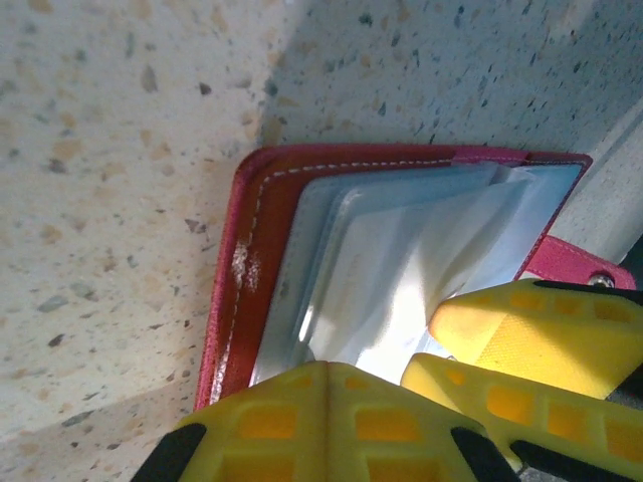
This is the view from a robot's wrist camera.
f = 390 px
How far does the spot at (128, 37) sit from the spot at (458, 244), in m? No need to be exact.

About 0.10 m.

How far off is the spot at (492, 241) from the spot at (543, 124), in m? No need to be exact.

About 0.04 m.

delta depth the spot at (546, 192) vs the spot at (128, 37), in m? No need to be exact.

About 0.11 m.

What's the difference between how far the spot at (458, 244) is and how far the spot at (388, 21) is from the camera, in m? No need to be exact.

About 0.06 m.

Depth reading at the spot at (492, 241), in m? No need to be exact.

About 0.14 m.

